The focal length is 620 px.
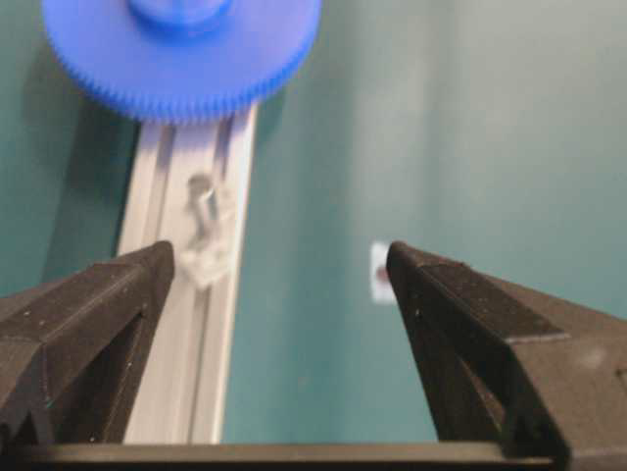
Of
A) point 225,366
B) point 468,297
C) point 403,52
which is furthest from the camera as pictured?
point 403,52

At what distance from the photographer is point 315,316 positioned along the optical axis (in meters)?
0.348

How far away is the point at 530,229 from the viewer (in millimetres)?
375

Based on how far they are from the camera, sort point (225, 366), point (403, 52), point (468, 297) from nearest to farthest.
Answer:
1. point (468, 297)
2. point (225, 366)
3. point (403, 52)

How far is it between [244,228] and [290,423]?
0.113 metres

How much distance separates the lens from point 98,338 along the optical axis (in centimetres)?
11.8

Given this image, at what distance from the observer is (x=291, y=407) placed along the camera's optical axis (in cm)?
32.9

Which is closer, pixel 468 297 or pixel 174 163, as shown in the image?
pixel 468 297

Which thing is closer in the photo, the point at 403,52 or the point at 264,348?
the point at 264,348

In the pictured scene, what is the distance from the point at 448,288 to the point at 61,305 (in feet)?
0.240

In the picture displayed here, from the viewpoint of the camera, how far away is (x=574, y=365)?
9.0 cm

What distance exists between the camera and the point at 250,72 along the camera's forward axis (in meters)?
0.339

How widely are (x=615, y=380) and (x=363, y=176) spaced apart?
299mm

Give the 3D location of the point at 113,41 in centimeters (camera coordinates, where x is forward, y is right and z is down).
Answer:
(33.8, -10.3, -10.3)

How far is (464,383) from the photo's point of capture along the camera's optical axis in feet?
0.419

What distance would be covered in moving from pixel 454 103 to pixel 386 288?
0.450 ft

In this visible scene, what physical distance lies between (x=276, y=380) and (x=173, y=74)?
174 mm

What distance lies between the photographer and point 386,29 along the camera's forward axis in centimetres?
42.9

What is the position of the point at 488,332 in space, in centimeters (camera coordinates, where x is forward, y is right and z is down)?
(9.9, 2.9, 1.6)

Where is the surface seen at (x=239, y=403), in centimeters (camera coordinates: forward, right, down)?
(32.9, -3.3, 9.1)

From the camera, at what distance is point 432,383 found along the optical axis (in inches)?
5.29

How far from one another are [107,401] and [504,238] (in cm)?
29.2

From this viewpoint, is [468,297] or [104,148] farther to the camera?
[104,148]
